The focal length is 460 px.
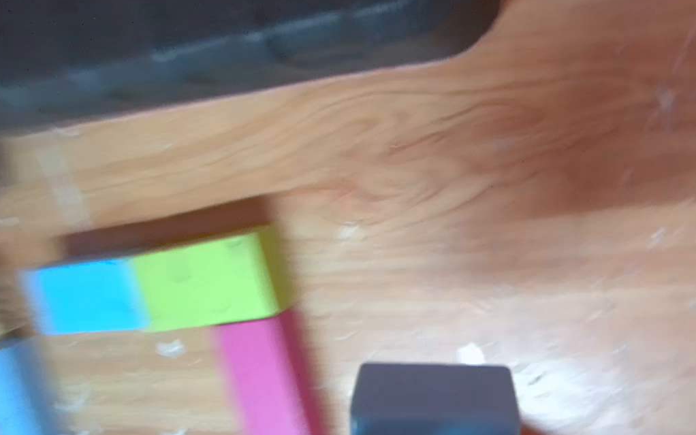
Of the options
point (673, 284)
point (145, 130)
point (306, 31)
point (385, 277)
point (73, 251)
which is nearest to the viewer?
point (306, 31)

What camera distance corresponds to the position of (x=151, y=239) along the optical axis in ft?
0.706

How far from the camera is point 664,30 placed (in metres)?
0.112

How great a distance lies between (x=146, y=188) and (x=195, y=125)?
3.7 cm

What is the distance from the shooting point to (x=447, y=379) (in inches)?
3.28

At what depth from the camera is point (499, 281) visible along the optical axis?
148 millimetres

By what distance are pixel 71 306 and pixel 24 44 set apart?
121mm

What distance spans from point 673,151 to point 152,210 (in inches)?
7.74

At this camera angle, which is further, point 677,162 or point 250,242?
point 250,242

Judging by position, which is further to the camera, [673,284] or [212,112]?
[212,112]

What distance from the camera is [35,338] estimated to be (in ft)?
0.873

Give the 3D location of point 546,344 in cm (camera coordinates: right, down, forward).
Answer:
(6.7, 4.0, 14.4)

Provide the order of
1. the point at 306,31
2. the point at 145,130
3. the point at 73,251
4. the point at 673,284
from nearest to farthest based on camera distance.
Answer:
the point at 306,31 < the point at 673,284 < the point at 145,130 < the point at 73,251

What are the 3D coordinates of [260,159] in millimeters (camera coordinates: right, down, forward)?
(-31, -20, 181)

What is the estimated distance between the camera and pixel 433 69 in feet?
0.470

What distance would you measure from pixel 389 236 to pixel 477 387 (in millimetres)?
87

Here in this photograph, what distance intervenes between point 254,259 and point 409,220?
5.7 centimetres

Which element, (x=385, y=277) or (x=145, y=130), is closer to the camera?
(x=385, y=277)

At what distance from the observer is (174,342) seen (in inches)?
8.83

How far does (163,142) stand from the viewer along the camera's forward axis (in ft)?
0.655

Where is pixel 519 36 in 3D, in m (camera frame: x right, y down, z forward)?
(0.052, -0.051, 0.130)

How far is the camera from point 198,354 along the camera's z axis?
22.0cm
